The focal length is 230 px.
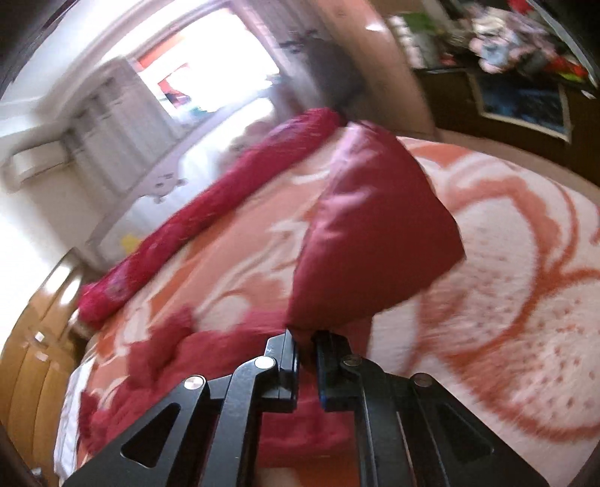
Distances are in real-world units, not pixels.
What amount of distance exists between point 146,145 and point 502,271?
8.076 feet

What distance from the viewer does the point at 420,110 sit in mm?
1332

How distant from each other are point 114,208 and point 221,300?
1.521m

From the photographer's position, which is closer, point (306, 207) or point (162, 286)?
point (306, 207)

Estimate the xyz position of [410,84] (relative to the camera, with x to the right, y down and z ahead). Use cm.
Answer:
(78.1, -126.9, 120.6)

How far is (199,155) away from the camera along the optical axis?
128.4 cm

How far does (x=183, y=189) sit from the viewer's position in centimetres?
135.9

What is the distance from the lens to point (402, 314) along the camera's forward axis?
23.3 centimetres

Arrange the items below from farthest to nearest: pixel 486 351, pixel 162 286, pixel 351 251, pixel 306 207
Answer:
pixel 162 286 → pixel 306 207 → pixel 486 351 → pixel 351 251

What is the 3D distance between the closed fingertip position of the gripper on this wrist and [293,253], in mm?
319

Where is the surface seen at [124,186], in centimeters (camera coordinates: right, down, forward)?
(-182.3, -71.5, 173.3)

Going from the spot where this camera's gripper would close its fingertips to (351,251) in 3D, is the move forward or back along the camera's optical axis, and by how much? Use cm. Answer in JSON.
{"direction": "back", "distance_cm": 4.1}

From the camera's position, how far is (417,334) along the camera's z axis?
0.679ft

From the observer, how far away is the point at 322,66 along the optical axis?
4.895 feet

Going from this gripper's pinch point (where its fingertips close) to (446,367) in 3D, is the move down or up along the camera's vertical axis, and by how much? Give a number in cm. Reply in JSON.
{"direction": "down", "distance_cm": 6.5}

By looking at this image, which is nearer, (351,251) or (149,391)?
(351,251)

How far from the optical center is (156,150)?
1.673 meters

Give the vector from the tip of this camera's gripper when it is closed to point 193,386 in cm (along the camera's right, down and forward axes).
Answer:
(-3.6, 0.5, -7.0)

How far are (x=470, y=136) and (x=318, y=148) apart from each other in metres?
1.149

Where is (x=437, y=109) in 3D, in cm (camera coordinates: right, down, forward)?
(93.8, -104.5, 118.5)

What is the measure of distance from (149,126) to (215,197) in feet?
5.135

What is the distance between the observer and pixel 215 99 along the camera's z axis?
1.641 meters

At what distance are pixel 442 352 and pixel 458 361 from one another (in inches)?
0.81

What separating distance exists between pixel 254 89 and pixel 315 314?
5.061 ft

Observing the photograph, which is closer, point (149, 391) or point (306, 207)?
point (149, 391)

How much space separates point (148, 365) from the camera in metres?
0.373

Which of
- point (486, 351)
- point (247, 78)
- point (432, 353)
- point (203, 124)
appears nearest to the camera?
point (486, 351)
